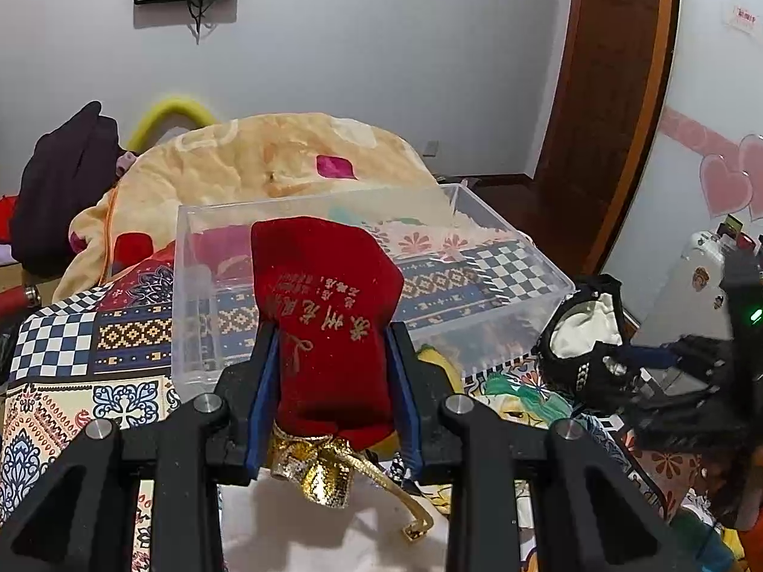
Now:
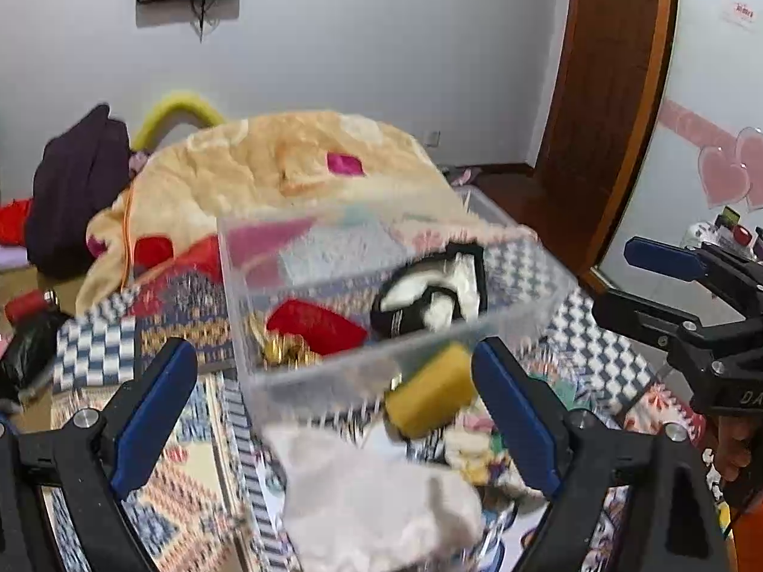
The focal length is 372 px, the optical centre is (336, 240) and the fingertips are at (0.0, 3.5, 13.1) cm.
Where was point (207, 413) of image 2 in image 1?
[156, 412]
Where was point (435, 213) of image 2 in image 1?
[425, 215]
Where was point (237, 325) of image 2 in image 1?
[181, 322]
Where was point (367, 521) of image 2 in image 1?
[310, 555]
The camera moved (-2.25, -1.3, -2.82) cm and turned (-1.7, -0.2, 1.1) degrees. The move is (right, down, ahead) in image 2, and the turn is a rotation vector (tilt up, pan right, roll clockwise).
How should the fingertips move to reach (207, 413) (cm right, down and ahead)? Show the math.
In image 1: (156, 412)
Lens distortion: too large to triangulate
Estimated depth ≈ 23.5 cm
Right of the camera ≈ -9.2 cm
Down from the camera ≈ 12.4 cm
Offset = (right, down, depth) - fingertips = (-9.2, 12.4, 23.5) - (0.0, 3.5, 13.1) = (-9.2, 8.9, 10.4) cm
If I closed now, would that point be between the fingertips? no
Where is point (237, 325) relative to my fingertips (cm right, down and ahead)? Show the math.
In image 1: (181, 322)
Lens distortion: too large to triangulate
Estimated depth ≈ 20.8 cm
Right of the camera ≈ -5.7 cm
Down from the camera ≈ 5.0 cm
Offset = (right, down, depth) - fingertips = (-5.7, 5.0, 20.8) - (0.0, 3.5, 13.1) = (-5.7, 1.5, 7.7) cm
If I closed now, would that point be between the fingertips? no
